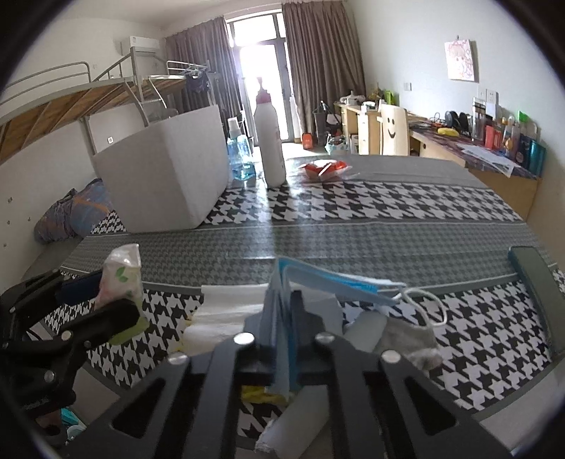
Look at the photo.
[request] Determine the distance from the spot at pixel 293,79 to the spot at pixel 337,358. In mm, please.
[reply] 3830 mm.
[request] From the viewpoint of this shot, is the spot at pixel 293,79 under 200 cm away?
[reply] No.
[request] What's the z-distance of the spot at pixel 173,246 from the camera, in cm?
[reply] 27 cm.
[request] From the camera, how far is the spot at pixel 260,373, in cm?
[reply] 6 cm.
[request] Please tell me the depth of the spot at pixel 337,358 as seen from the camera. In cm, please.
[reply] 7 cm.
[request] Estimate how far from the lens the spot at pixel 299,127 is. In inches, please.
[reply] 130 in.
